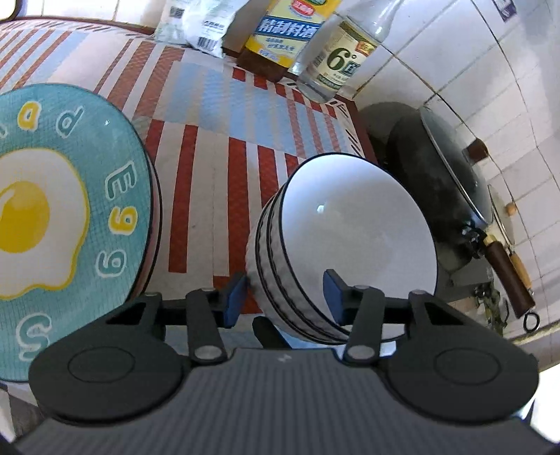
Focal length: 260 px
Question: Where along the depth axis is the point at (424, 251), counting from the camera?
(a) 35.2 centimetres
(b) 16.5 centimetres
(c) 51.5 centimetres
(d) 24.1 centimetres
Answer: (b) 16.5 centimetres

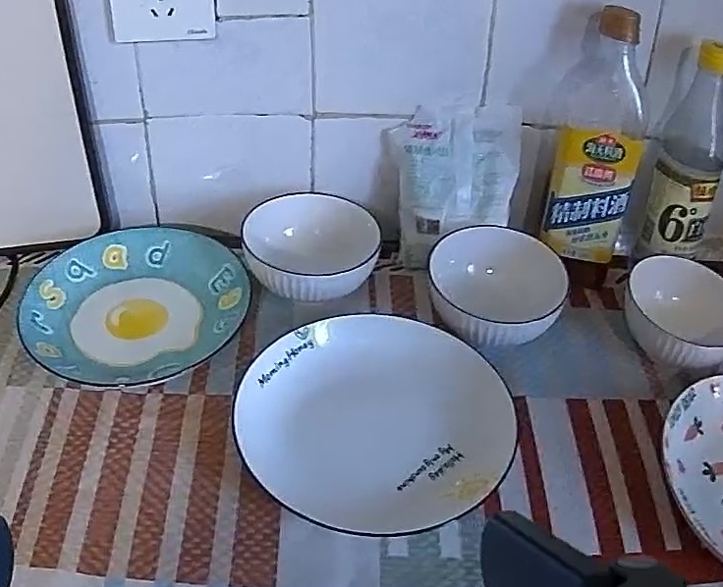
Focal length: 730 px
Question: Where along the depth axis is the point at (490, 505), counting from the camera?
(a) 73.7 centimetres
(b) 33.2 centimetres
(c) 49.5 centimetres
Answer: (c) 49.5 centimetres

